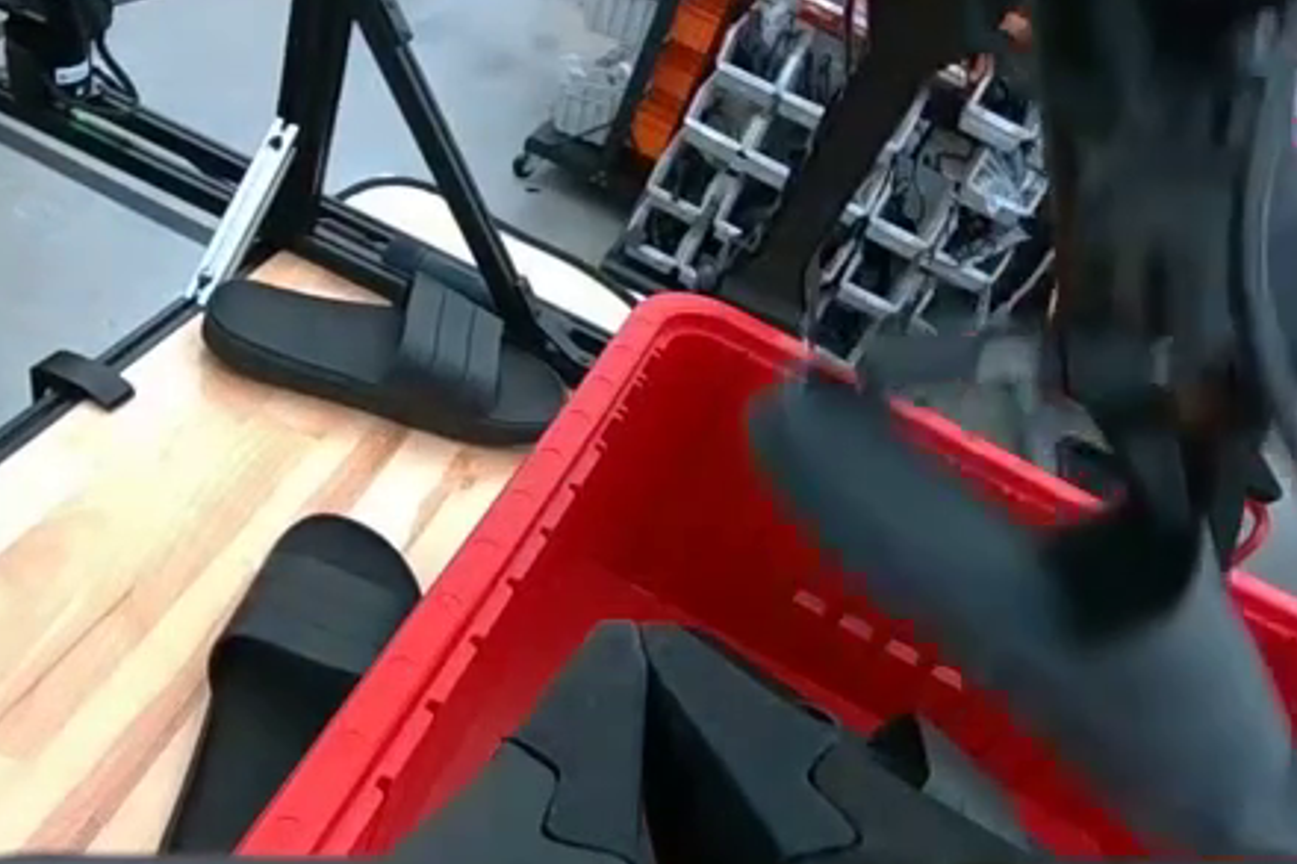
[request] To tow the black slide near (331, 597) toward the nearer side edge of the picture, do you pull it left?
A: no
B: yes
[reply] B
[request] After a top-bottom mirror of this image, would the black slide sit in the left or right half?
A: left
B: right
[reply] A
